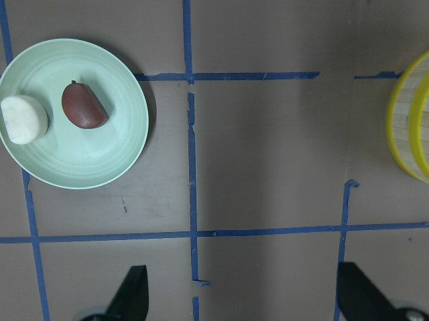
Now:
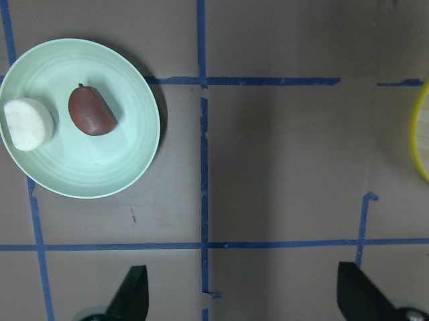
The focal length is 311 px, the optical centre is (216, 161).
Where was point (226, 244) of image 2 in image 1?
[214, 232]
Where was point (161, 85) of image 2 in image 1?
[150, 82]
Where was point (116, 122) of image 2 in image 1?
[107, 116]
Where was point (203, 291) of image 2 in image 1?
[193, 279]
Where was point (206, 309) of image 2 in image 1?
[197, 297]
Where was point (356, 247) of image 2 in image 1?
[339, 232]
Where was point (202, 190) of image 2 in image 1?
[190, 181]
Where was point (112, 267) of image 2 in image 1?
[105, 257]
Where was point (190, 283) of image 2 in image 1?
[181, 272]
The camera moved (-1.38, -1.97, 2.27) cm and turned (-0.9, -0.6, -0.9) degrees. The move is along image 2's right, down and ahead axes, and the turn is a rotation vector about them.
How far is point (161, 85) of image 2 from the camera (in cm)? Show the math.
In image 1: (150, 82)
Lens distortion: small
Corrected for the turn = (150, 82) rotated by (0.9, 0.6, 0.9) degrees = (154, 76)
Disparity in y = 76 - 85 = -9 px, too small to triangulate
Estimated depth ≈ 41.2 cm
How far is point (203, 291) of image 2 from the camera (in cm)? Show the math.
In image 1: (193, 279)
Lens distortion: small
Corrected for the turn = (193, 279) rotated by (0.9, 0.6, 0.9) degrees = (195, 273)
Disparity in y = 273 - 291 = -18 px
Pixels from centre = 273 - 161 = 112 px
Depth = (focal length × move down - pixels from centre × move ahead) / disparity = (311 × (-1.97) - 112 × 2.27) / (-18) = (-612.67 - 254.24) / (-18) = -866.91 / (-18) = 48.2 cm
